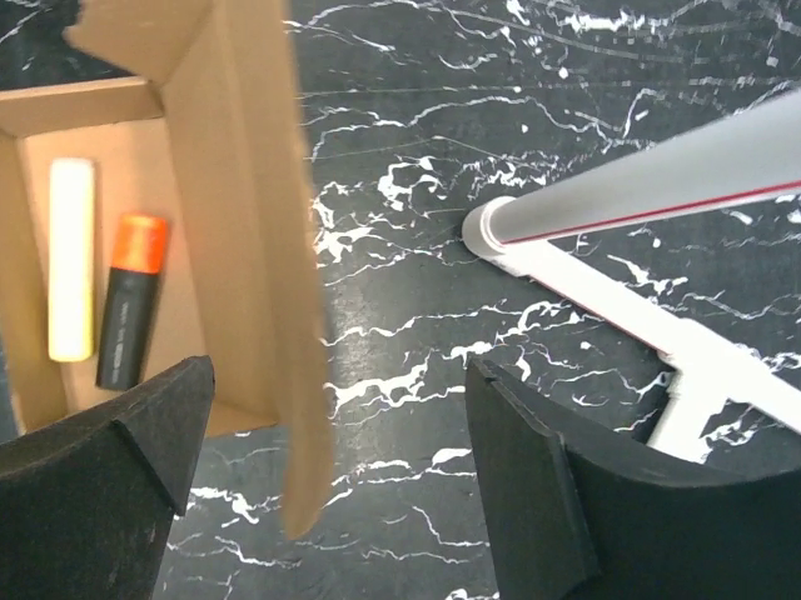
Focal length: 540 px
A card covers exactly one half of the image, left or right. Which half must it be if the marker at x=143, y=230 is hidden?
Left
Someone facing the camera is told to glance toward the cardboard at x=188, y=128. With 12 o'clock straight ahead, should they glance nearer 9 o'clock or 3 o'clock?
3 o'clock
